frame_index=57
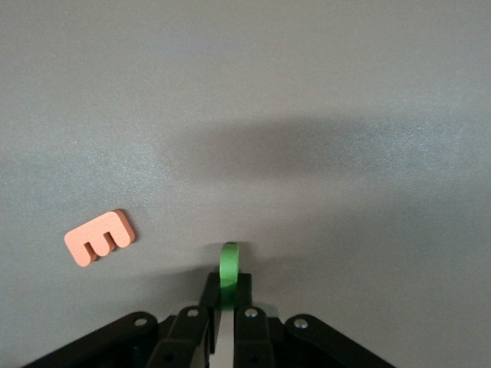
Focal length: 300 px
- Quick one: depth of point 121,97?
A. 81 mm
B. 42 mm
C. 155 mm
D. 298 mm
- C
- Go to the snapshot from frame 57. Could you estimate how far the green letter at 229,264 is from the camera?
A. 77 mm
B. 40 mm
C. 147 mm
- C
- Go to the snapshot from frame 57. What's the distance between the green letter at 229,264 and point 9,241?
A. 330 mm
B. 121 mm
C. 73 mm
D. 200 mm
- B
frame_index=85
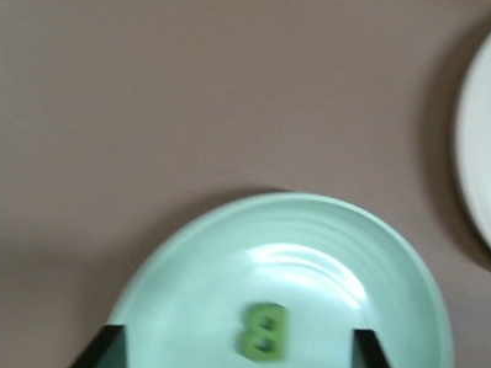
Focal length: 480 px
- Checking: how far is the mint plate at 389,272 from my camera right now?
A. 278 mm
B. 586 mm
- A
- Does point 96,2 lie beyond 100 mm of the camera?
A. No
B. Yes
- B
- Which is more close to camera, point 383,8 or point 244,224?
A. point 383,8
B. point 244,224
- B
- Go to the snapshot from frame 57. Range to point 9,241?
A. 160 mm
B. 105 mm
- A
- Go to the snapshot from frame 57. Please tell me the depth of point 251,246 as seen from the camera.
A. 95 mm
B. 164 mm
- B
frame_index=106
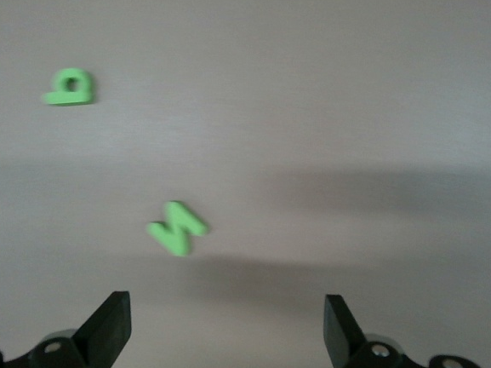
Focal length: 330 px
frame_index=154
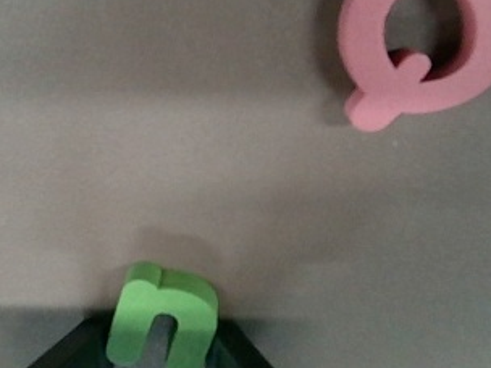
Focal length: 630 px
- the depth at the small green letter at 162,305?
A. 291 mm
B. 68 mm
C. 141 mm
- C
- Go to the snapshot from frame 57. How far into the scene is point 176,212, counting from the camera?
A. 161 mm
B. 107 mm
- A
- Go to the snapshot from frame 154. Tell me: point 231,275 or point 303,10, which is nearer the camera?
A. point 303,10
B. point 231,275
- A
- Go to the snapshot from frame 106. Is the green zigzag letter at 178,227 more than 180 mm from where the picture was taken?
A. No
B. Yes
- B
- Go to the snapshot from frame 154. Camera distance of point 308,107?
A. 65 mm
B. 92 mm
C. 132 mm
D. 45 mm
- C
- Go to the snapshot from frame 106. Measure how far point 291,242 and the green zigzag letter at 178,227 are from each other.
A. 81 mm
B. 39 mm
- A
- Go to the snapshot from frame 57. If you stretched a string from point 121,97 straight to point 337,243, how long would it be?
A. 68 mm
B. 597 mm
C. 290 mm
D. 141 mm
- D
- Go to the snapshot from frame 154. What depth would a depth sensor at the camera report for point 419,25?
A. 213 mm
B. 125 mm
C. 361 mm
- B
